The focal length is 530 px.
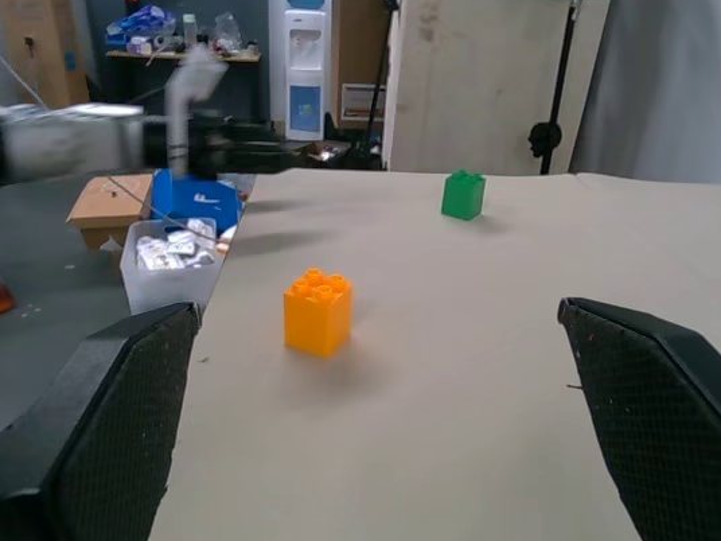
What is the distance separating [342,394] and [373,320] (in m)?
0.078

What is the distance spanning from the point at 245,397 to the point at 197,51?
32.6 centimetres

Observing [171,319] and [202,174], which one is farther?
[202,174]

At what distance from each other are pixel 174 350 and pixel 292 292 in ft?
0.732

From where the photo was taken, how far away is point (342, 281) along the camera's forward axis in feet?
1.025

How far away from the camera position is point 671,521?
0.070 metres

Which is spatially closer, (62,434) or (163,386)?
(62,434)

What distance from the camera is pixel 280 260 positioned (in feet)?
1.459

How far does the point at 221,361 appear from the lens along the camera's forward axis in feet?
1.043

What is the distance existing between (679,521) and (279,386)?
25.1 centimetres

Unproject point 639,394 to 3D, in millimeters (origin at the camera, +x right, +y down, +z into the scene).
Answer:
(40, 18, 77)

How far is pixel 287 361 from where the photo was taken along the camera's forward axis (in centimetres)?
32.2

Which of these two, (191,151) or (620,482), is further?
(191,151)

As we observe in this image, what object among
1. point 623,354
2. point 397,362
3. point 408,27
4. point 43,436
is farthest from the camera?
point 408,27

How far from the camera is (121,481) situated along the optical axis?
0.067 m

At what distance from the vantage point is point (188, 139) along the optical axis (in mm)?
471

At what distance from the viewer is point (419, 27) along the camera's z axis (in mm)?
1352

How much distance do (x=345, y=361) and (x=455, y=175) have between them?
0.935ft

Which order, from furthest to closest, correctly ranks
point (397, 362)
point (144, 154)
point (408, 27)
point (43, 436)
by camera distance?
point (408, 27), point (144, 154), point (397, 362), point (43, 436)

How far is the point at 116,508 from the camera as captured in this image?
6.6 cm

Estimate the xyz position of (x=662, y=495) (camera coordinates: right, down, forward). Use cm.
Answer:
(4.1, 3.1, 7.2)

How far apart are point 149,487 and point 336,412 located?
21.6cm

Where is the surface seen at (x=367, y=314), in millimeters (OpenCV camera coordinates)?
(5, 30, 371)
